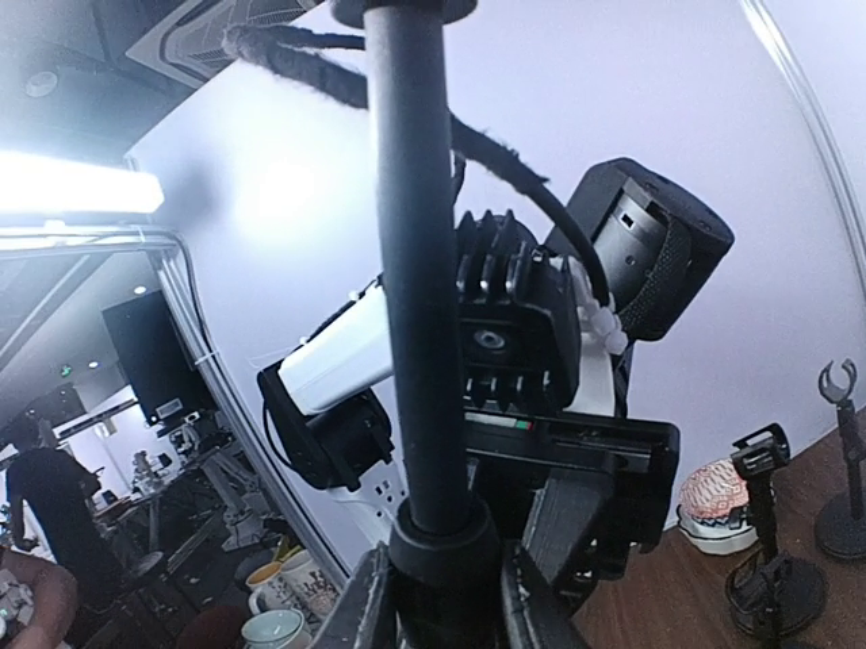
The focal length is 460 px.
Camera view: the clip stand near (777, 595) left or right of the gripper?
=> I'd say right.
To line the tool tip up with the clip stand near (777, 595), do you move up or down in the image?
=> Direction: down.
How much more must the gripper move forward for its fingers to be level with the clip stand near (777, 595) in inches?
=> About 2.5 in.
